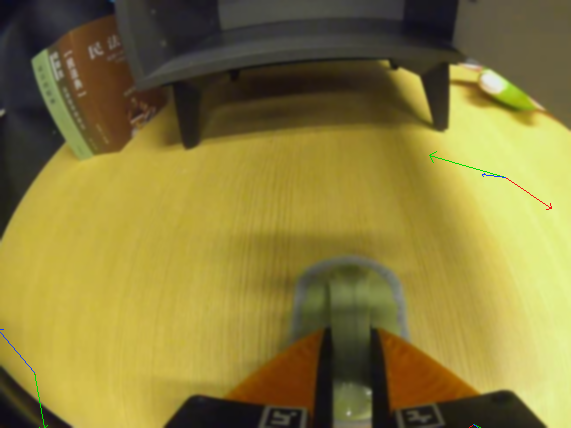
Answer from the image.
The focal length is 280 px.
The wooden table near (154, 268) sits 7.8 inches from the camera.
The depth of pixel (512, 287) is 5.3 inches.
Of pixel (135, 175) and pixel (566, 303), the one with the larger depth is pixel (135, 175).
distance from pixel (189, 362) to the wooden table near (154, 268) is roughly 3.3 inches
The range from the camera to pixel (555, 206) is 6.5 inches.
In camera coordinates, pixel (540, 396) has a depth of 3.2 inches.
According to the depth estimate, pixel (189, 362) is 5.8 inches from the camera.
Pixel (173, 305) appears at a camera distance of 6.9 inches.
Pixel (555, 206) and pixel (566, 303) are 4.2 inches apart.
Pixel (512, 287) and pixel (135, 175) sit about 14.2 inches from each other.
